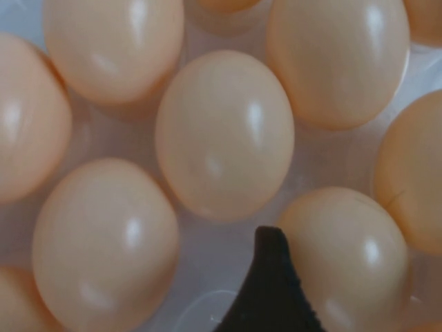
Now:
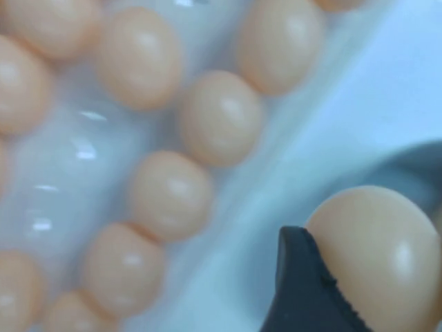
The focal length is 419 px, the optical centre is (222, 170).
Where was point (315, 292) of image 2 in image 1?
on the gripper
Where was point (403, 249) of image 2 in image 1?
moved
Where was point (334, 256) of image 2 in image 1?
moved
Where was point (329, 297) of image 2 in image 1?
on the gripper
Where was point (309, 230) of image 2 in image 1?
on the gripper
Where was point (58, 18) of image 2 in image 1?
[378, 48]
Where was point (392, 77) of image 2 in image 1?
out of view
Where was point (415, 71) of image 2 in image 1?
out of view
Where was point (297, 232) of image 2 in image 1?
on the gripper
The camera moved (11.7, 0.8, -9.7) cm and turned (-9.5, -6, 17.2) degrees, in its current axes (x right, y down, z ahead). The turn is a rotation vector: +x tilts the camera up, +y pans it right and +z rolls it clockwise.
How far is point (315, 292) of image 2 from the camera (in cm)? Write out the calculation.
Match in image 1: it moves with the camera, so can't triangulate
Estimated depth ≈ 7.8 cm
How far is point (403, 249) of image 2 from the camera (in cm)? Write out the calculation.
Match in image 1: it moved, so can't triangulate
Estimated depth ≈ 10.8 cm
